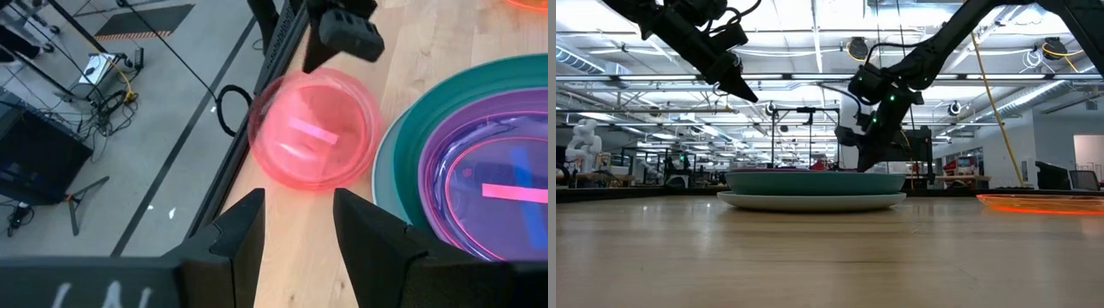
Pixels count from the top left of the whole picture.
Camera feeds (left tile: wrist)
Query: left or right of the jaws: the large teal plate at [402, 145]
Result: right
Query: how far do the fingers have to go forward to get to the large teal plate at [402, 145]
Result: about 16.6 cm
